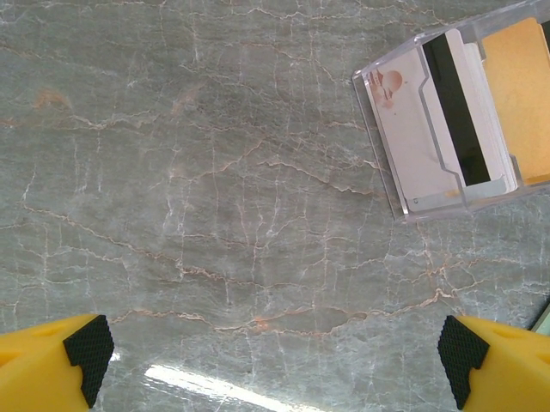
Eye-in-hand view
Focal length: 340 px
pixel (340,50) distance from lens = 0.224 m
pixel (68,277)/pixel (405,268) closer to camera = pixel (68,277)
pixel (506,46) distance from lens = 0.189 m
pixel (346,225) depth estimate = 0.220 m
